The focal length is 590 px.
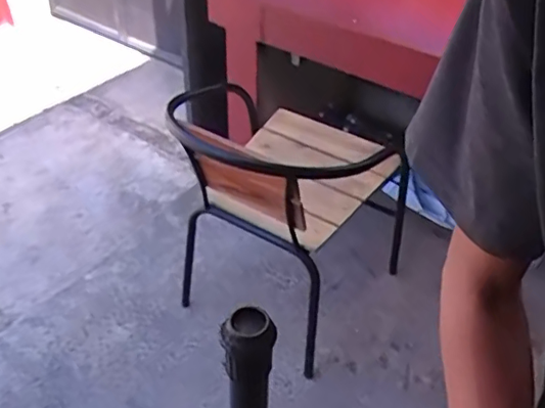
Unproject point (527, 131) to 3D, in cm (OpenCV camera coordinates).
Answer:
(13.7, -3.9, 31.6)

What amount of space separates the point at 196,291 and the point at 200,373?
27.0 centimetres

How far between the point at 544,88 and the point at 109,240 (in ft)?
6.787

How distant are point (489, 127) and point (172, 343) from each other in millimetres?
1445

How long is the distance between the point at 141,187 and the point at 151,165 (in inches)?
4.70

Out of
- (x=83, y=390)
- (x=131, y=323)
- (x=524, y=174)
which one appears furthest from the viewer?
(x=131, y=323)

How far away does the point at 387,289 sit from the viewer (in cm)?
181.4

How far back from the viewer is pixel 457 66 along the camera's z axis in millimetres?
394

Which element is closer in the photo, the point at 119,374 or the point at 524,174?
the point at 524,174

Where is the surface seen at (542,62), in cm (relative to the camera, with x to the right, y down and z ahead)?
(13.2, -6.9, 28.7)

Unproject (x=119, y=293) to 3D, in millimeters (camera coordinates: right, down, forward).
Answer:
(-464, 272, 1800)

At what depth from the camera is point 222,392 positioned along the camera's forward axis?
148.0 cm

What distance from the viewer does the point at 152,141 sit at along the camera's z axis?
2.653 m

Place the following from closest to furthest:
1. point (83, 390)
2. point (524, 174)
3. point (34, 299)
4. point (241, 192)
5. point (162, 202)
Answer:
1. point (524, 174)
2. point (241, 192)
3. point (83, 390)
4. point (34, 299)
5. point (162, 202)

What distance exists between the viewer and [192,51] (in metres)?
2.179

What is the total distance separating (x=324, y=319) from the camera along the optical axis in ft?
5.544

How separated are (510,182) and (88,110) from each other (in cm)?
269.3

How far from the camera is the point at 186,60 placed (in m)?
2.210

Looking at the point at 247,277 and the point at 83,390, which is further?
the point at 247,277

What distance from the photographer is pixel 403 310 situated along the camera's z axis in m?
1.749

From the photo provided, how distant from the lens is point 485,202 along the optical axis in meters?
0.385

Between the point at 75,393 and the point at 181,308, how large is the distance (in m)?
0.378
